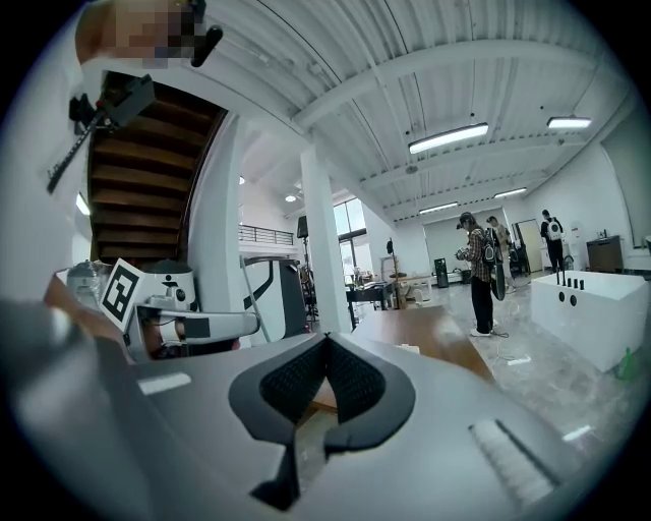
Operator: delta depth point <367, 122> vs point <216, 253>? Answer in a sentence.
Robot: In this image, point <367, 122> is behind point <216, 253> by roughly 0.56 meters.
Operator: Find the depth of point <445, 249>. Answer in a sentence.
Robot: The distance between the lens and point <445, 249> is 4.42 meters.
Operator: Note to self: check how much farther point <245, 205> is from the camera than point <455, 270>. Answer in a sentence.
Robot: Point <245, 205> sits deeper in the scene than point <455, 270>, by 2.17 meters.
